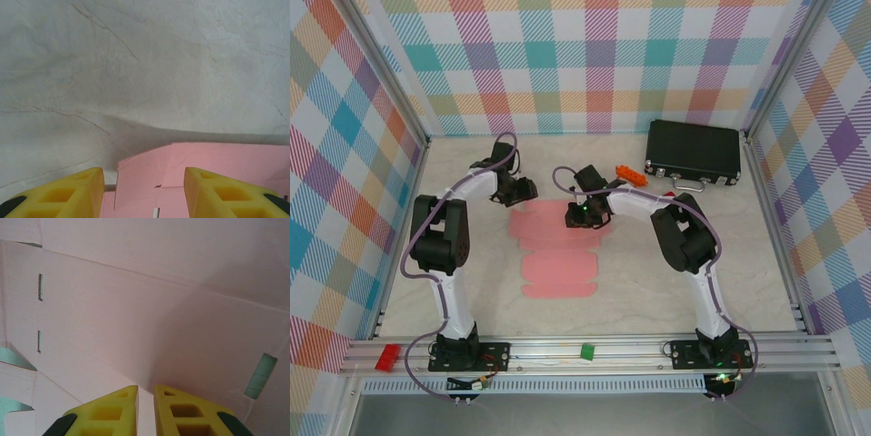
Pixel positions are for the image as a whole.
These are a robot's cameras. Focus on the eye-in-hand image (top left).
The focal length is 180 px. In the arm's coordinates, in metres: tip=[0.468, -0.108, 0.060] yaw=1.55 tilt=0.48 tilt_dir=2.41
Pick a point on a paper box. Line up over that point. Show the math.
Paper box: pixel (217, 165)
Where the gripper would land: (126, 154)
Offset right in the picture: about 0.078 m
Offset up in the picture: about -0.019 m
Picture right, in the arm's axes = (cos(yaw), sin(yaw)) = (cos(1.55), sin(1.55)) = (0.021, 1.000)
Picture up, in the arm's axes = (-sin(yaw), cos(yaw)) = (-1.000, 0.021)
Move = offset right * picture right + offset up * picture up = 0.078 * (0.021, 1.000) + (-0.019) * (-1.000, 0.021) = (0.021, 0.078) m
Goal = tip + move = (0.468, -0.108) + (0.021, 0.078) = (0.489, -0.030) m
Length of the move = sqrt(0.021^2 + 0.078^2) = 0.081 m
Lined up to begin with (within 0.02 m)? 0.081 >= 0.02, so no
